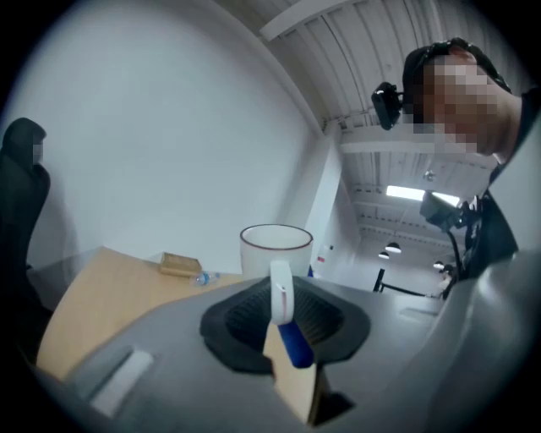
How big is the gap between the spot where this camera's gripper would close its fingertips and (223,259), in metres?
0.900

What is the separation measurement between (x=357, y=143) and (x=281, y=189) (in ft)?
3.933

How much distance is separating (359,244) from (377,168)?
285.8 centimetres

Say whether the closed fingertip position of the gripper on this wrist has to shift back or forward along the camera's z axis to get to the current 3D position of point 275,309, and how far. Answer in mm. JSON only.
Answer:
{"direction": "back", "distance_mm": 20}

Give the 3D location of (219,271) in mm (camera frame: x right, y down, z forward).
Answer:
(-407, 431, 865)

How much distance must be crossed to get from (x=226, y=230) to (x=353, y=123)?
2.070m

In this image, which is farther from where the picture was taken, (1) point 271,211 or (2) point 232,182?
(1) point 271,211

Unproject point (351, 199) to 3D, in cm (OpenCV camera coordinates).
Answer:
(186.0, -37.2, 276.9)

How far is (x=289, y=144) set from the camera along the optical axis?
114.2cm

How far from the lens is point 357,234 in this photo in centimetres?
392.6

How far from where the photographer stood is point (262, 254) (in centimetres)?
10.6

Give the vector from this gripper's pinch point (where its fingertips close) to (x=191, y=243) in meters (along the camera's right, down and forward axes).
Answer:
(-0.526, 0.132, 0.601)

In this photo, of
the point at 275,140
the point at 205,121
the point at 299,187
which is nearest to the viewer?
the point at 205,121

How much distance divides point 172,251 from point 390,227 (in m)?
4.858

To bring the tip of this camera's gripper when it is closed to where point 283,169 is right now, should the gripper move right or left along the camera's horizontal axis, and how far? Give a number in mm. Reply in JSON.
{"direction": "right", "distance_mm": 85}

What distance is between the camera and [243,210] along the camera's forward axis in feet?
3.078

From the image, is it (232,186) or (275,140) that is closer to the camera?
(232,186)

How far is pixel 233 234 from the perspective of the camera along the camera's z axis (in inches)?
35.79

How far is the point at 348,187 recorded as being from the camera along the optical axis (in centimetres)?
251.7

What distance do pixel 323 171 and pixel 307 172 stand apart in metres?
0.182

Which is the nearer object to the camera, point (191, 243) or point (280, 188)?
point (191, 243)

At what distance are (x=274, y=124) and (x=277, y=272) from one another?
1.206m

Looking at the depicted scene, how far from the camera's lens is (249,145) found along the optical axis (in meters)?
0.868

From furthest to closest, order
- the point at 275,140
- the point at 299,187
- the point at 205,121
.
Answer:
the point at 299,187 > the point at 275,140 > the point at 205,121

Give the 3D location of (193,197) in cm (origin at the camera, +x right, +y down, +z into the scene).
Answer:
(-47.5, -10.3, 68.3)

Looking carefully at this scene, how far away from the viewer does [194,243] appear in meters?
0.725

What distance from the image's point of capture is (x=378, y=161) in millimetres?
1715
